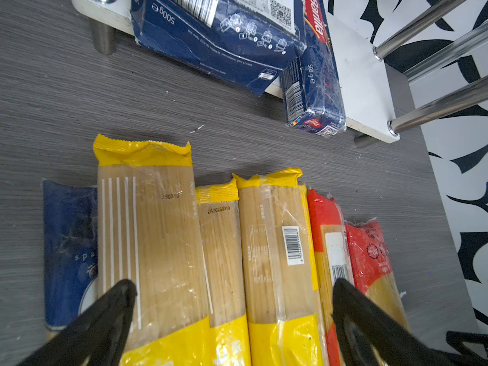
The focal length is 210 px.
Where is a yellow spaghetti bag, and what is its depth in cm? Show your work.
Position in the image: (148, 242)
Opposite edges: (98, 252), (202, 248)
Size in the image = √((202 − 98)² + (252 − 248)²) = 104 px
True size ≈ 8.4 cm
Distance from the camera = focal length × true size / size in the image = 210 × 8.4 / 104 = 17.0 cm
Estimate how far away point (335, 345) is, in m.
0.24
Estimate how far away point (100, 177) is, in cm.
16.7
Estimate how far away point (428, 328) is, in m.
0.38
